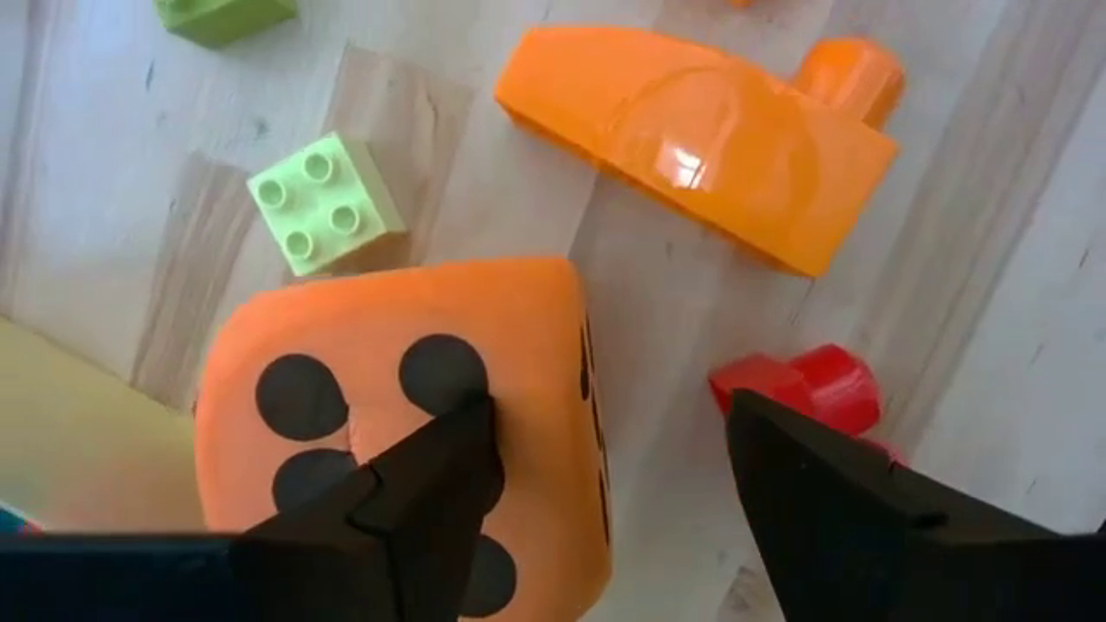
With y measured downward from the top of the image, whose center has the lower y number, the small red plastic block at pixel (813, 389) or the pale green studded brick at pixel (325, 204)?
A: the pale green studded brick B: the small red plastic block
A
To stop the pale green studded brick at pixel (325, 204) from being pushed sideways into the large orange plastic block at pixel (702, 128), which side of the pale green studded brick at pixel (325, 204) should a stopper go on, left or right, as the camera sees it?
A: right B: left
A
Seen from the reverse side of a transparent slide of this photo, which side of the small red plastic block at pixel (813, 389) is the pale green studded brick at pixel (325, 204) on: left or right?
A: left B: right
B
